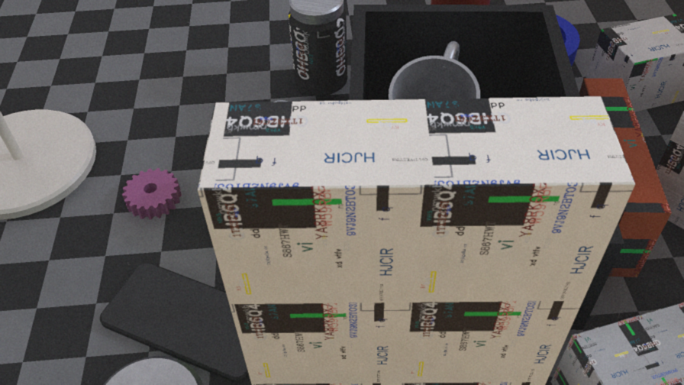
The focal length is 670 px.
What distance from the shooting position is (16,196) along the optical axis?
662 mm

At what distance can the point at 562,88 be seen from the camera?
59.3 cm

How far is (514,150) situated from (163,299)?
0.38 meters

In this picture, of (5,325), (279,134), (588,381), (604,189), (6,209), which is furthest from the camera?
(6,209)

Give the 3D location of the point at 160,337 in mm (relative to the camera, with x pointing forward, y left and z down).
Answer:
(561, 152, 121)

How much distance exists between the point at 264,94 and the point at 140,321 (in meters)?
0.32

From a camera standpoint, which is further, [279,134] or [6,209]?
[6,209]

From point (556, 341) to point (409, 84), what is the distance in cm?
29.7

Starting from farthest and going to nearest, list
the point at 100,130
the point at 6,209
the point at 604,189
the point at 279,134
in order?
the point at 100,130
the point at 6,209
the point at 279,134
the point at 604,189

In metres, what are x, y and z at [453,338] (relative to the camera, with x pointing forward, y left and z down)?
(0.398, -0.066, 0.087)

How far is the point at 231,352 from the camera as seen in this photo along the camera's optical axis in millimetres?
550

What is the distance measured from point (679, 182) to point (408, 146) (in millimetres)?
401

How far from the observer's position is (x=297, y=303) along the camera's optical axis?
0.37m

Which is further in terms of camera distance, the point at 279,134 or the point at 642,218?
the point at 642,218

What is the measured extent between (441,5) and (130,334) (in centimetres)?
43.0

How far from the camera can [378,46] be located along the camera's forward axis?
705 millimetres

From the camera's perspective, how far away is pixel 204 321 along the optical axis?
1.868 ft

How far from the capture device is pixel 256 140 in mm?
319

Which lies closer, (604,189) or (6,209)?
(604,189)

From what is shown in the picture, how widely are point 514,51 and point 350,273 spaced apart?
440 millimetres

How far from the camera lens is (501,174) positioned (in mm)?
300

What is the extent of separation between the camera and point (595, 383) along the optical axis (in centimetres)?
46.2

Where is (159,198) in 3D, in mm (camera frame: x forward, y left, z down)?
(653, 177, 6)
